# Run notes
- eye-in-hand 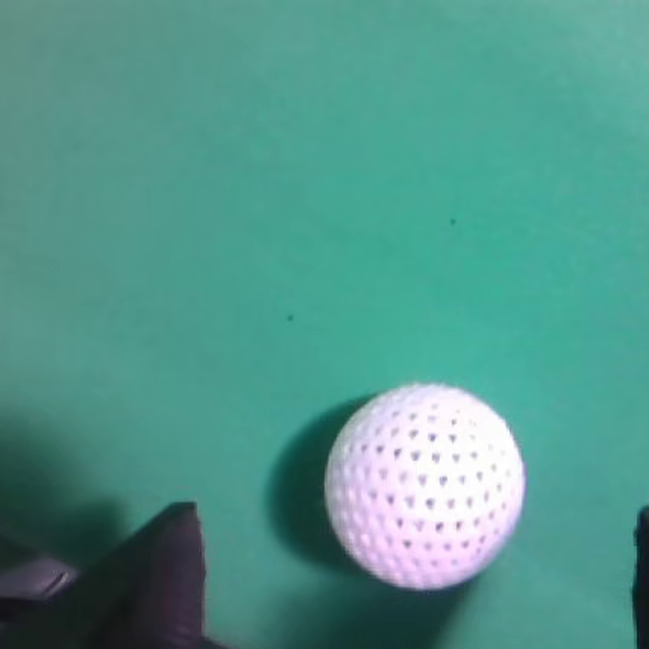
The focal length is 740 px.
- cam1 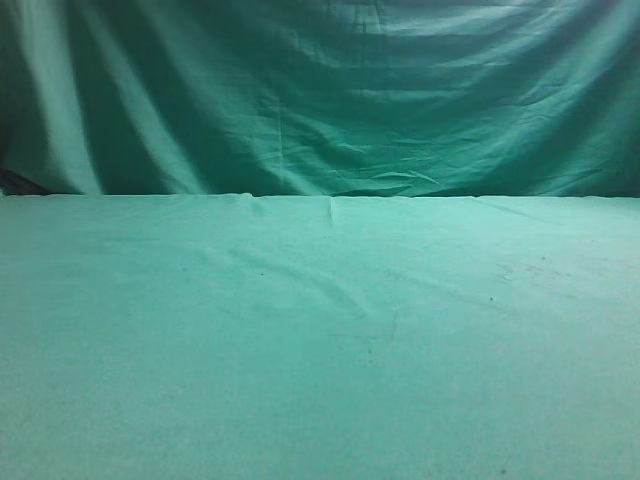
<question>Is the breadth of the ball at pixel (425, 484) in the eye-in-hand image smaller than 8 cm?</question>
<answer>yes</answer>
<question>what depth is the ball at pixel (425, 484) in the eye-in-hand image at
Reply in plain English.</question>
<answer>About 14 cm from the camera.</answer>
